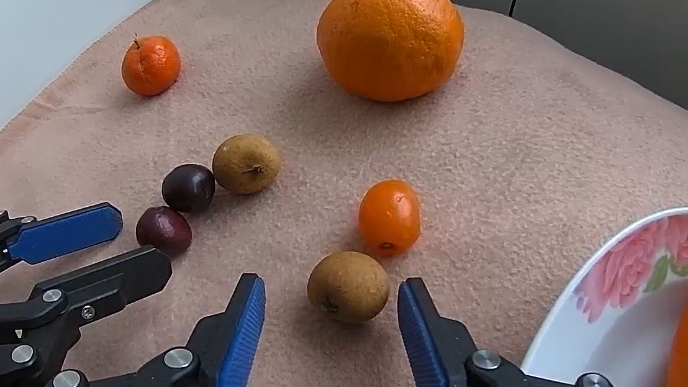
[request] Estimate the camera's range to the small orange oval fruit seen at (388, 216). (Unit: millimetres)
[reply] About 132 mm.
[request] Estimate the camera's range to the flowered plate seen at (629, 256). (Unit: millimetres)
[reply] About 96 mm.
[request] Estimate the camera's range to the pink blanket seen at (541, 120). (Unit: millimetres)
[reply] About 165 mm.
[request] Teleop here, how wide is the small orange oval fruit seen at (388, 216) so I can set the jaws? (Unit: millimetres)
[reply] About 23 mm.
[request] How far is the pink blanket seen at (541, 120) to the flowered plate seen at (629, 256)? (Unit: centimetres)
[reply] About 8.9 cm.
